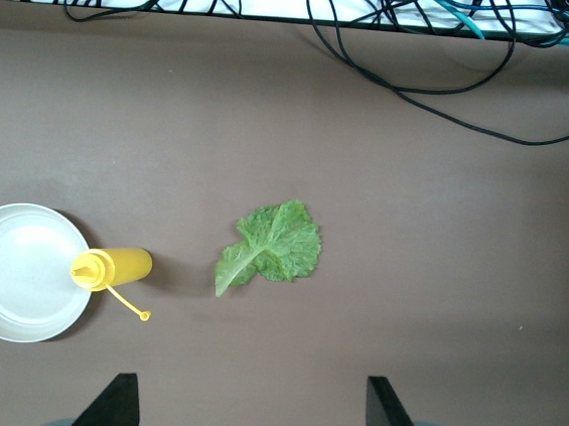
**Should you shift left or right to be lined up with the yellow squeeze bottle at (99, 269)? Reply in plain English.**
To grasp the yellow squeeze bottle at (99, 269), the jaws have to slide left.

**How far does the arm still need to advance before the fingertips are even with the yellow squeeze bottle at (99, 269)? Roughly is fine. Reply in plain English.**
The fingertips would come level with the yellow squeeze bottle at (99, 269) after a forward move of 26 cm.

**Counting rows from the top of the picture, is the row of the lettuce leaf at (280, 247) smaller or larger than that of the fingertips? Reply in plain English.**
The row number is smaller for the lettuce leaf at (280, 247).

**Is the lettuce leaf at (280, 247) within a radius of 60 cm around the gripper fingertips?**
Yes.

